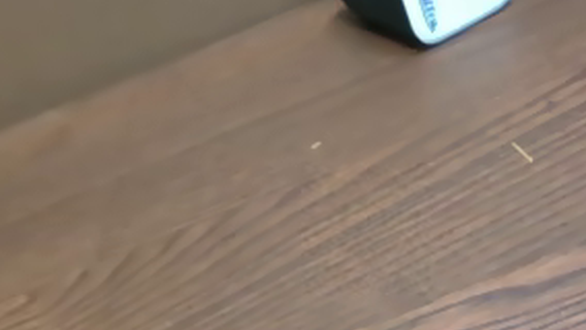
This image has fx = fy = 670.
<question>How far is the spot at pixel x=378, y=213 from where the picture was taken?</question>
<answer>14.6 in</answer>
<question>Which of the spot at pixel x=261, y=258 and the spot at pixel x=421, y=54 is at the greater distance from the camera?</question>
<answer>the spot at pixel x=421, y=54</answer>
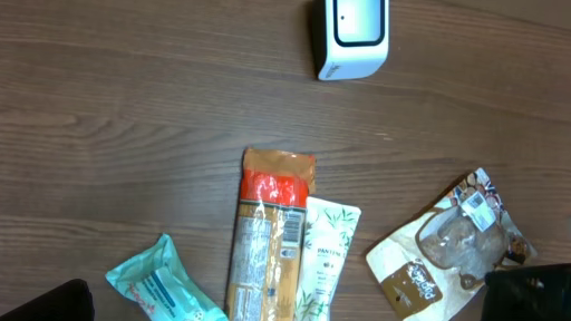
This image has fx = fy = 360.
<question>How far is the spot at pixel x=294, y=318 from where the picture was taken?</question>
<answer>17.4 in</answer>
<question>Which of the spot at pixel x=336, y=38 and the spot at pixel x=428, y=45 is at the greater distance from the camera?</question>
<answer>the spot at pixel x=428, y=45</answer>
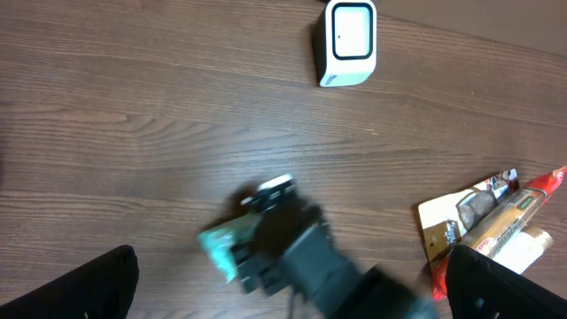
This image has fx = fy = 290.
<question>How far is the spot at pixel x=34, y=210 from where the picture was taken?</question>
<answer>15.5 in</answer>
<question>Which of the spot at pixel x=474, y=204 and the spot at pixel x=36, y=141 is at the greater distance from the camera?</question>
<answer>the spot at pixel x=474, y=204</answer>
